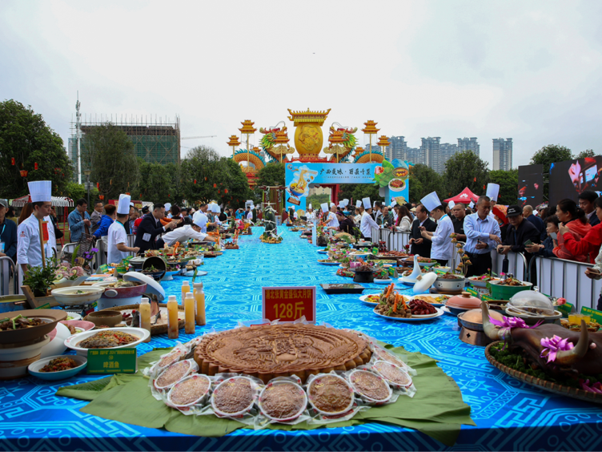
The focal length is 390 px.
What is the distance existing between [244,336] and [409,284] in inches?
93.3

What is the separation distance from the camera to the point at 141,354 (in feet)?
7.60

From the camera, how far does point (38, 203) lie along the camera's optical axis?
167 inches

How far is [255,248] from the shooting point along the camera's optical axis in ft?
30.2

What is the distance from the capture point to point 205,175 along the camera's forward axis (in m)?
29.9

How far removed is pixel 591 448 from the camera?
1.52 m

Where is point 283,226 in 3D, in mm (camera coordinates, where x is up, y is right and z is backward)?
(-23, -930, -21168)

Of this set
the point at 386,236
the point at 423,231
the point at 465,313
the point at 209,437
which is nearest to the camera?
the point at 209,437

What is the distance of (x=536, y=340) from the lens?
5.84 feet

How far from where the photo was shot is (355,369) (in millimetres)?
1863

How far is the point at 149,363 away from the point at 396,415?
1.31m

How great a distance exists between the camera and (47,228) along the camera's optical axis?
15.7 feet

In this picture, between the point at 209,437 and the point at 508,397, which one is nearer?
the point at 209,437

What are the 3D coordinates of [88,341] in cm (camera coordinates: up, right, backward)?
(-63, -116, -214)

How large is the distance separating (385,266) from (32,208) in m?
4.21

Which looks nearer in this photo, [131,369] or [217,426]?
[217,426]

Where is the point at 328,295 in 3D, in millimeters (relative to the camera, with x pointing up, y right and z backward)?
(-683, 272, -3872)

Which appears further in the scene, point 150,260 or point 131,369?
point 150,260

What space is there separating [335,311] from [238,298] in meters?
1.04

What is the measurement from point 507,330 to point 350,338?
0.81 m

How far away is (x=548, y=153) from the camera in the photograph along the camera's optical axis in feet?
97.8

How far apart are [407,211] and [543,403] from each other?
7713 millimetres

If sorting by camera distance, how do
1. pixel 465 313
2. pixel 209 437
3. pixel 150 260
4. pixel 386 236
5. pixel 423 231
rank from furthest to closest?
1. pixel 386 236
2. pixel 423 231
3. pixel 150 260
4. pixel 465 313
5. pixel 209 437
